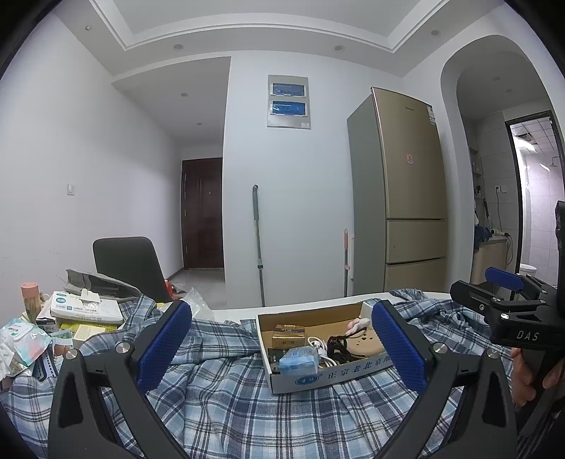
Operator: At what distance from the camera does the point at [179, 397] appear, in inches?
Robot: 7.6in
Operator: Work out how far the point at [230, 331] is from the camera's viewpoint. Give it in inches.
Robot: 14.5in
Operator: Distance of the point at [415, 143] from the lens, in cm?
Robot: 106.2cm
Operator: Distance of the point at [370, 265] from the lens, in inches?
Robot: 52.1in
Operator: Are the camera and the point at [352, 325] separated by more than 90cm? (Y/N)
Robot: N
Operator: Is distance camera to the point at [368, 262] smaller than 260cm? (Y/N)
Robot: Y
